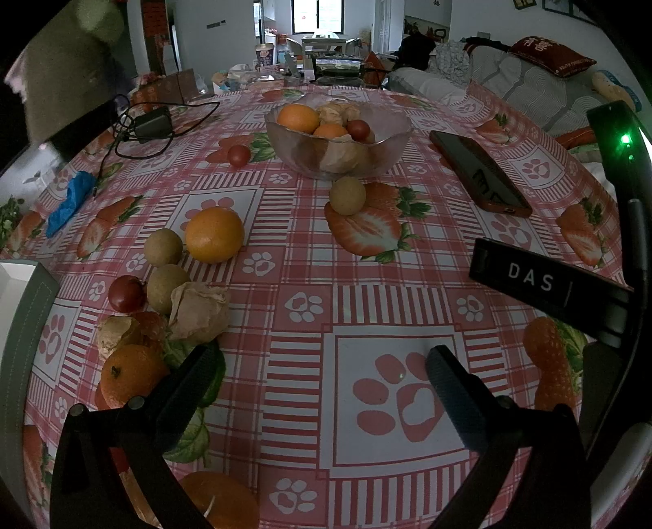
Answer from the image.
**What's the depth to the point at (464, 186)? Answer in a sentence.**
Looking through the camera, the point at (464, 186) is about 0.197m away.

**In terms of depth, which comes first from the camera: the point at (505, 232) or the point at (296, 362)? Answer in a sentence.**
Looking at the point at (505, 232) and the point at (296, 362), what sits nearer the lens is the point at (296, 362).

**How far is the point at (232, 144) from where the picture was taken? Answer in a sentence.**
By my estimate, the point at (232, 144) is 0.242m from the camera.

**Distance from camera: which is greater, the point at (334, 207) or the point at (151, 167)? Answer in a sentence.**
Looking at the point at (334, 207) and the point at (151, 167), the one further back is the point at (151, 167).

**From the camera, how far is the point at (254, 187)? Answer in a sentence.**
The distance from the camera to the point at (254, 187) is 0.188m.

